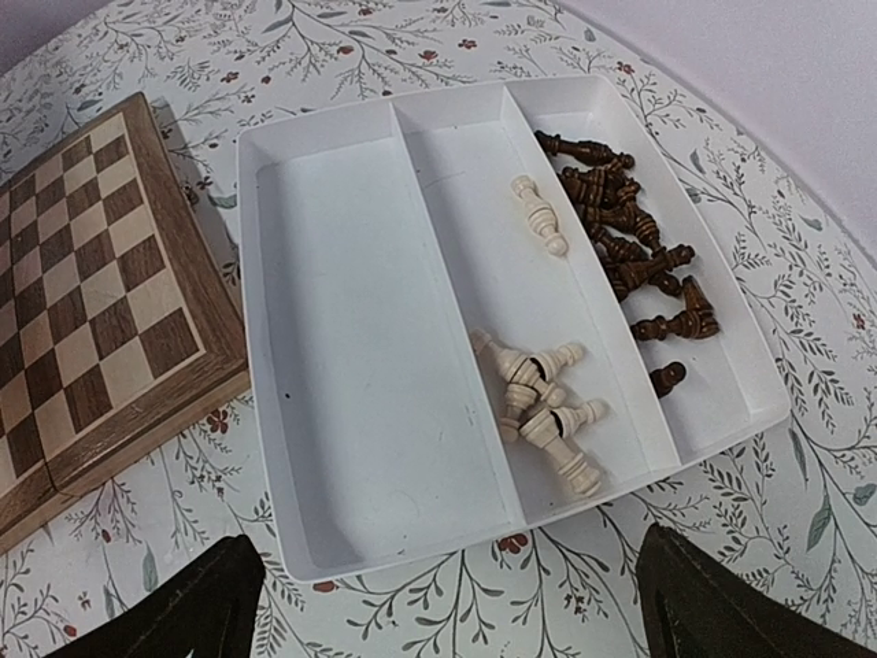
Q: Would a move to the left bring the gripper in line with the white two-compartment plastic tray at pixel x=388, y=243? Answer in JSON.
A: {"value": true}
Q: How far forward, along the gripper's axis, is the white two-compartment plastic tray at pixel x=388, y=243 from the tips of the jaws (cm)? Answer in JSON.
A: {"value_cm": 20.4}
